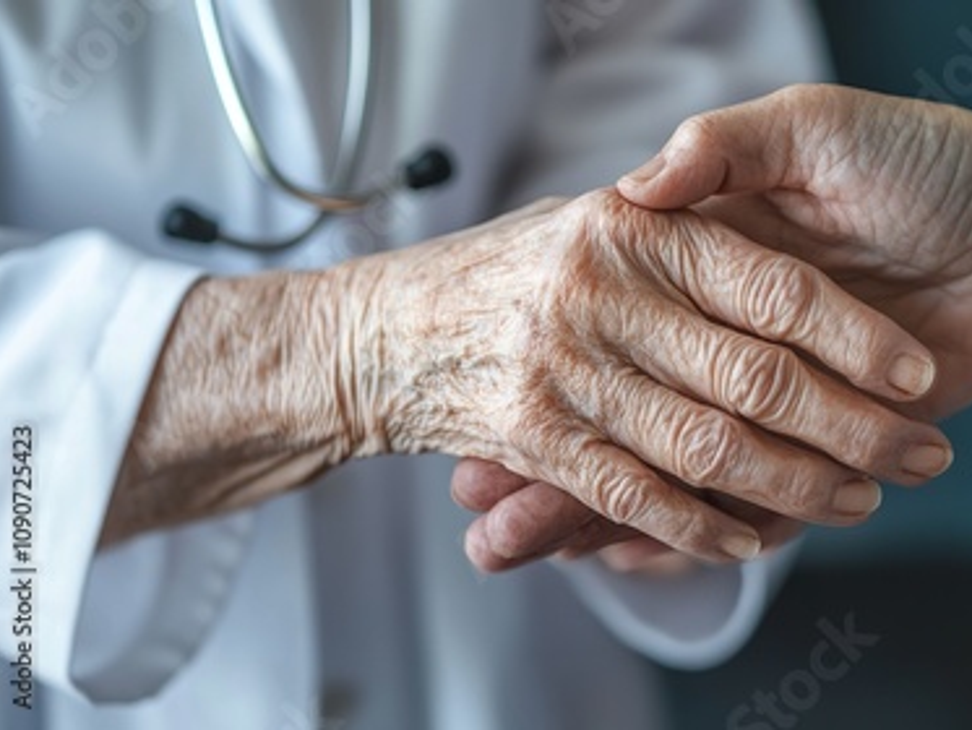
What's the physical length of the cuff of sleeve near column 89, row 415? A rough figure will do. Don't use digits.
one hundred thirty-five millimetres
